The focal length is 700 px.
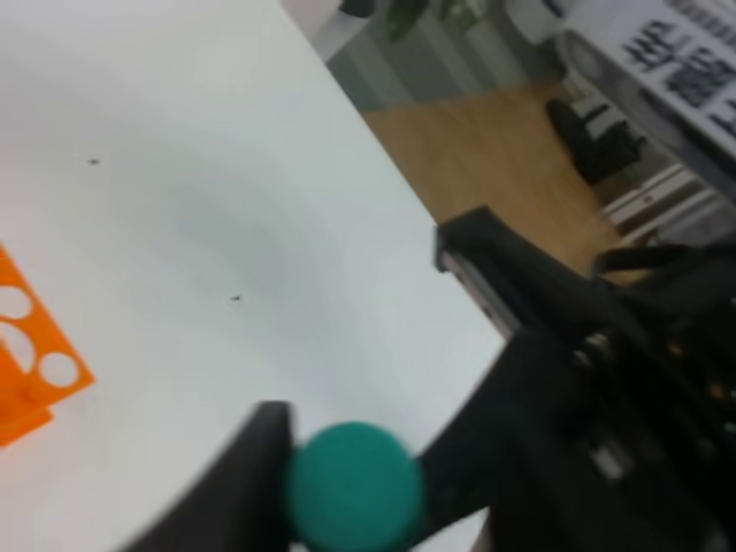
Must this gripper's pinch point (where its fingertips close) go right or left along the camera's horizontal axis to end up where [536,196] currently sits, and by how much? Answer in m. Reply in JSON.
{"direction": "right", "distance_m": 0.713}

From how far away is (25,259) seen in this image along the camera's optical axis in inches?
14.82

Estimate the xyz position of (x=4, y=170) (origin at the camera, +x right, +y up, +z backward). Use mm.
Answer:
(-207, 61, -394)

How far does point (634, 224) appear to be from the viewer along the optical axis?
3679 millimetres

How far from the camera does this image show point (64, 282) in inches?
15.20

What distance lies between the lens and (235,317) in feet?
1.51

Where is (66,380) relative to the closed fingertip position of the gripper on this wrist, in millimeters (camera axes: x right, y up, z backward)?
(-150, -17, -211)

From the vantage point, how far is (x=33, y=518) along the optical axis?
0.32m

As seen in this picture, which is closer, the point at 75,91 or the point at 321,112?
the point at 75,91

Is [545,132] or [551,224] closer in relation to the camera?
[551,224]

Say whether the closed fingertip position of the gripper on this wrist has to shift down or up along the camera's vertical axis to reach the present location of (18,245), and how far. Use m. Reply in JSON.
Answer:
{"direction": "up", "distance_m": 0.049}

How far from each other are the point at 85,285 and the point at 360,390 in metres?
0.21

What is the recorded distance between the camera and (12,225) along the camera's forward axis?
1.249ft

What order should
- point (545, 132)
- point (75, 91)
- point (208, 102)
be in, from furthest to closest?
point (545, 132), point (208, 102), point (75, 91)

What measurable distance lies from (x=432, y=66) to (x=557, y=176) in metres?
0.88

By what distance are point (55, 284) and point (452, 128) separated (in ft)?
8.31

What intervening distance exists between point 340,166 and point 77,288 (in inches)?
12.31

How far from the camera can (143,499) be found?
0.09 meters

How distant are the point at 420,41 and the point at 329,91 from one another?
2465 mm

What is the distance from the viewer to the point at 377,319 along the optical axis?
1.878 feet

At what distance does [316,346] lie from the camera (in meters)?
0.50

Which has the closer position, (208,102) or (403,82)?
(208,102)

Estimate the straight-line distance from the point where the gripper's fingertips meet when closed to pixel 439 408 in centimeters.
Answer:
45.6

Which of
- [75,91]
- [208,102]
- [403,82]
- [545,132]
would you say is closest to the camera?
[75,91]

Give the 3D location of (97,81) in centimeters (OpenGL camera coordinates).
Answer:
(-18.9, 13.6, -48.1)

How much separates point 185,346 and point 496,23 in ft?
12.89

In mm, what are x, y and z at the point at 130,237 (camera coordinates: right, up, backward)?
(-151, 27, -434)
